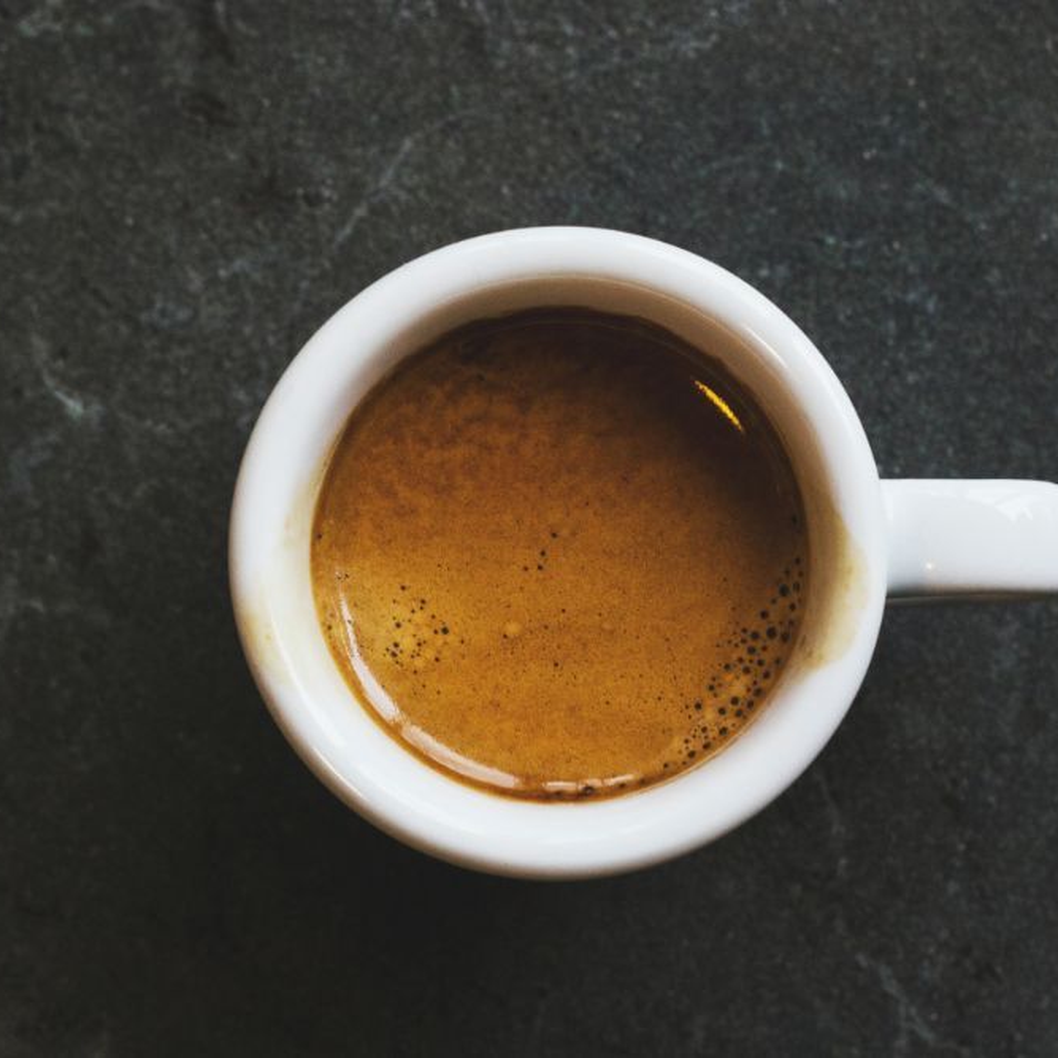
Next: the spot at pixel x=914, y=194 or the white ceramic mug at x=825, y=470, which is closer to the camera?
white ceramic mug at x=825, y=470

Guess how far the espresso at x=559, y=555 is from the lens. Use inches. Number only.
9.2

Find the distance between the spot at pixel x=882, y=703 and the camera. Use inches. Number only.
10.2

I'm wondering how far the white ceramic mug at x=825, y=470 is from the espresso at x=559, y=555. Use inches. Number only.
1.3

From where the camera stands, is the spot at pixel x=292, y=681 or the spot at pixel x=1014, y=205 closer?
spot at pixel x=292, y=681

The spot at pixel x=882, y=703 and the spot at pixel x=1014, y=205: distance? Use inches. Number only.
2.4

